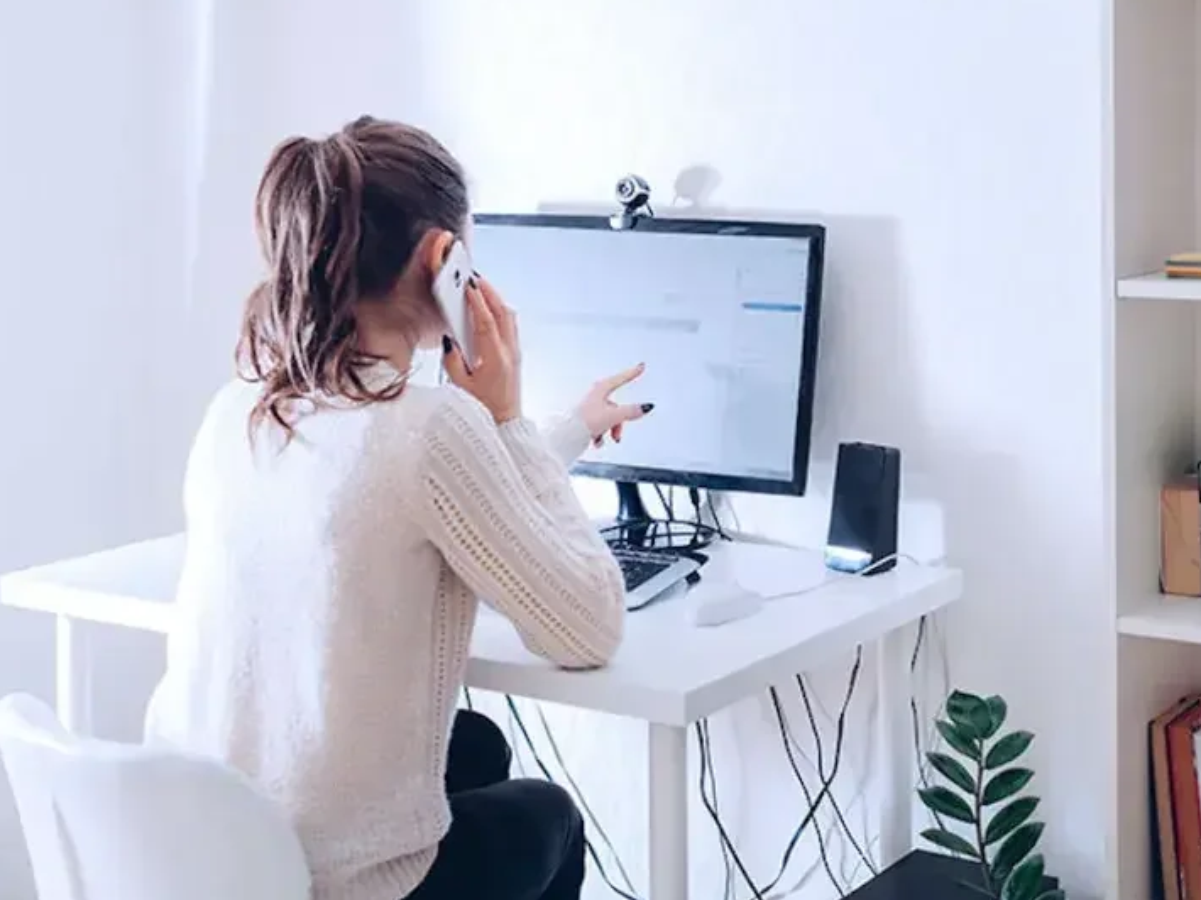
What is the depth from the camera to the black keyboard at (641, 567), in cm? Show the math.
Opposite edges: (615, 558), (677, 558)
Physical size across the line of sight ≈ 7.4 cm
Size in the image = 677 − 615 = 62 px
Focal length ≈ 1990 px
Distance = focal length × physical size / size in the image = 1990 × 7.4 / 62 = 237.5 cm
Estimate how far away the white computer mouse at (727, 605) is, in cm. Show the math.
Opposite edges: (691, 608), (763, 602)
Physical size across the line of sight ≈ 8.0 cm
Size in the image = √((763 − 691)² + (608 − 602)²) = 72 px
Distance = focal length × physical size / size in the image = 1990 × 8.0 / 72 = 221.1 cm
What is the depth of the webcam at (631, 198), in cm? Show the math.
Opposite edges: (629, 173), (629, 230)
Physical size across the line of sight ≈ 7.4 cm
Size in the image = 230 − 173 = 57 px
Distance = focal length × physical size / size in the image = 1990 × 7.4 / 57 = 258.4 cm
